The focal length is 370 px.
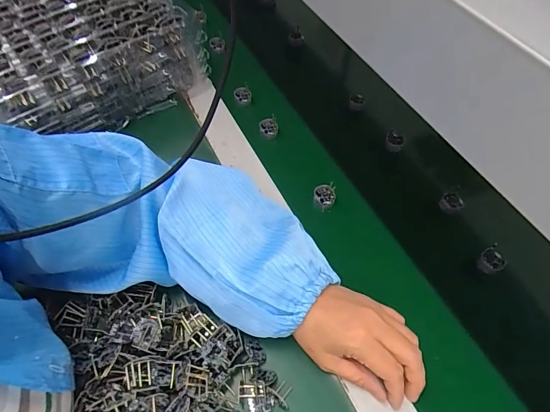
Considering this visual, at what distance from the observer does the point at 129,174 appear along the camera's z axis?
38.8 centimetres

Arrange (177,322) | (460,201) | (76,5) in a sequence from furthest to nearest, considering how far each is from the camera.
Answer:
(76,5)
(460,201)
(177,322)

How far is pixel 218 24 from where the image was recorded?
71.3cm

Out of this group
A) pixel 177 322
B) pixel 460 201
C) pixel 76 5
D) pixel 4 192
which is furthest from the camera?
pixel 76 5

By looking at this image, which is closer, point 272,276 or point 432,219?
point 272,276

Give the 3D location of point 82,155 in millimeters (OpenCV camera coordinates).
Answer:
(-175, -46, 340)

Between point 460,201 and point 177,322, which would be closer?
point 177,322

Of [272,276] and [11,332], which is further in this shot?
[272,276]

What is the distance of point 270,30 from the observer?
85.0cm

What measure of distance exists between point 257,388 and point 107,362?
0.138m

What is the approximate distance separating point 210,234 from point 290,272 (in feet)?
0.284

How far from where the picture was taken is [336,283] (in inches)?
14.75

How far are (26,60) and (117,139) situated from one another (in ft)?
0.641

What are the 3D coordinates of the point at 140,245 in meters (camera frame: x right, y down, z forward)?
(-0.130, 0.038, 0.362)

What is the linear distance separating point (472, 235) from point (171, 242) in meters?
0.366

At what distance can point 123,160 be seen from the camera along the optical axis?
15.43 inches

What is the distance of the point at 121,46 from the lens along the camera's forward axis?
48.3 centimetres

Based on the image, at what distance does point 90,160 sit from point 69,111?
0.185 metres

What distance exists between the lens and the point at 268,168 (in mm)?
500

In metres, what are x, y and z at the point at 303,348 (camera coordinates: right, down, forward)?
(0.027, 0.133, 0.346)

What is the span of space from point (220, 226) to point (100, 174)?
0.406 feet

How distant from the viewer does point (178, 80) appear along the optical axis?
0.568m

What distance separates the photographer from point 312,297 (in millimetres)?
345
